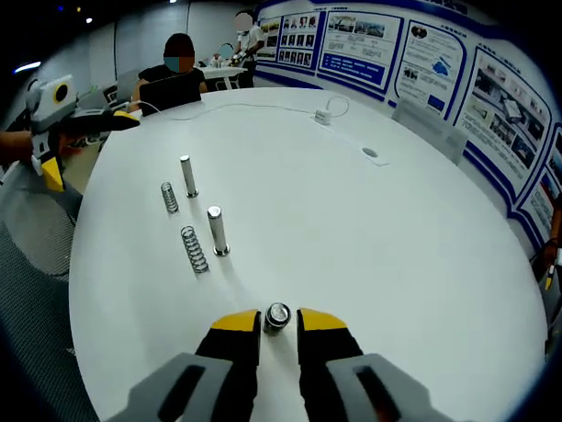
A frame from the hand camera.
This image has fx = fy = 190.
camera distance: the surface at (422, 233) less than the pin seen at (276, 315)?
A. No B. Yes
A

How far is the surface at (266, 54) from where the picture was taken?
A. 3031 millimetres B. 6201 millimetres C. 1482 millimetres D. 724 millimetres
A

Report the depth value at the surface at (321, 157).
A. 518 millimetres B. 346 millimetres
B

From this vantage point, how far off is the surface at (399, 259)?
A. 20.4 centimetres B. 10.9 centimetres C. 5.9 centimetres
A

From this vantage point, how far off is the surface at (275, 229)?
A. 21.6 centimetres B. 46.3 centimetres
A

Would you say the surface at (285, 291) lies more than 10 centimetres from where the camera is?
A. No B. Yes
B

